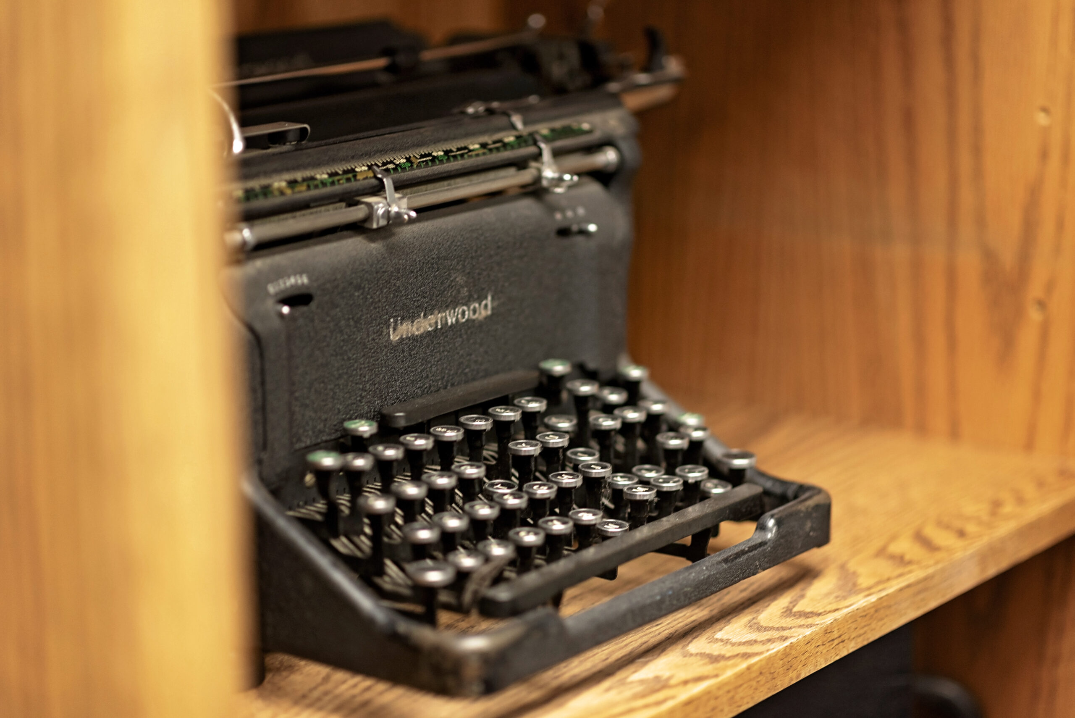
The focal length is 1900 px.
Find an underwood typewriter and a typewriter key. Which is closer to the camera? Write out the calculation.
Underwood typewriter: at (462, 357), depth ≈ 102.5 cm
Typewriter key: at (325, 485), depth ≈ 90.3 cm
Compare the depths: 90.3 < 102.5
Closer to the camera: typewriter key
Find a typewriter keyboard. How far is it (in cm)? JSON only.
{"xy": [521, 495], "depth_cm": 93.7}
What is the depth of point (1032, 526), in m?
1.115
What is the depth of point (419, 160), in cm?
98.9
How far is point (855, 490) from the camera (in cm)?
118.2
